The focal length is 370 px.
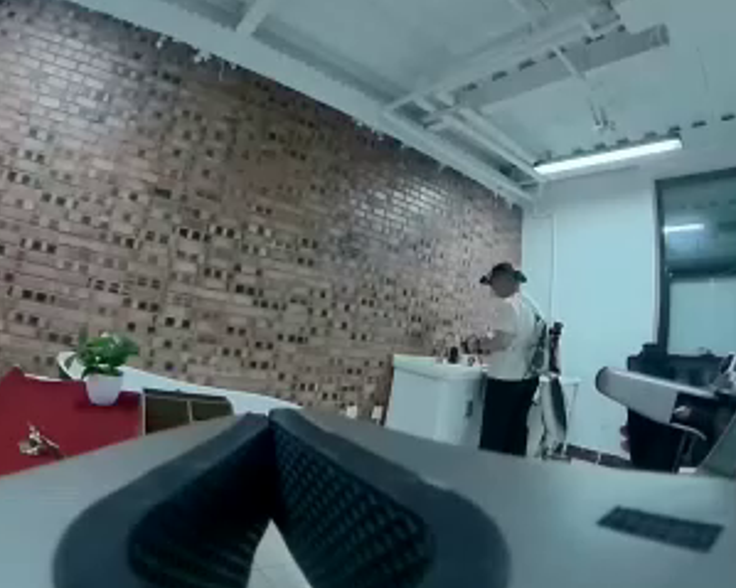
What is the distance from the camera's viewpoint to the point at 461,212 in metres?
4.52

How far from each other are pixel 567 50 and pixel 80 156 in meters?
3.90

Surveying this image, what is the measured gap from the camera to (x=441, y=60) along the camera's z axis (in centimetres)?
312.7

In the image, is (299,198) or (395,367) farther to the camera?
(395,367)

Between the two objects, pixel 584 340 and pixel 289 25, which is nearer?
pixel 289 25

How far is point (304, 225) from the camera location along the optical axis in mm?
2975

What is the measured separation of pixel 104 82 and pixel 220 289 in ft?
5.55

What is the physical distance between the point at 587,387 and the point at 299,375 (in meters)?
3.87

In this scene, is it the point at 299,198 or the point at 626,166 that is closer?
the point at 299,198

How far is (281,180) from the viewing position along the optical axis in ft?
9.20

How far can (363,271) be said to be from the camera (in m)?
3.46

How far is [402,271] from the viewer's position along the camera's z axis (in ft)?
12.52

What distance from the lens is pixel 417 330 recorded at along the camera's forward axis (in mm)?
4033

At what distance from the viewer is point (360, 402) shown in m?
3.56

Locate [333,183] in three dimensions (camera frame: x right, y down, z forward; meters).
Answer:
(-0.283, -0.968, 3.161)

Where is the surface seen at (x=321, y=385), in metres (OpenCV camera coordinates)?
(-0.386, 0.793, 3.228)

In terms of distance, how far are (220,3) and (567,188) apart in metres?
5.12
